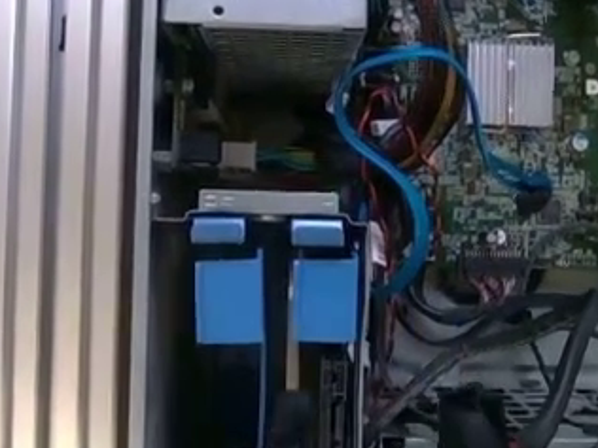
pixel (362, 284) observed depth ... 24.0 cm
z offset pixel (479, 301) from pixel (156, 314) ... 13.7 cm
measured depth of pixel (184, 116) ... 25.5 cm
